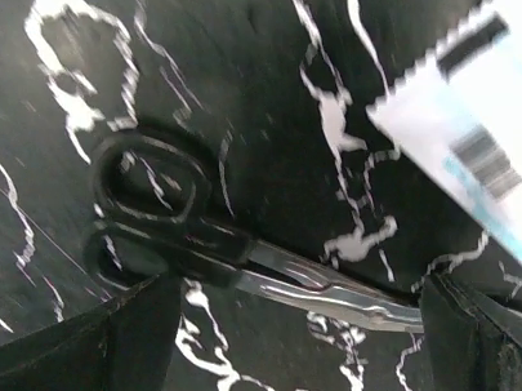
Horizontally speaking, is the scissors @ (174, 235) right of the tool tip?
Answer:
no
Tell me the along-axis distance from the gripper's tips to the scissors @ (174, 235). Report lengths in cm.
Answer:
1.0 centimeters from the fingertips.
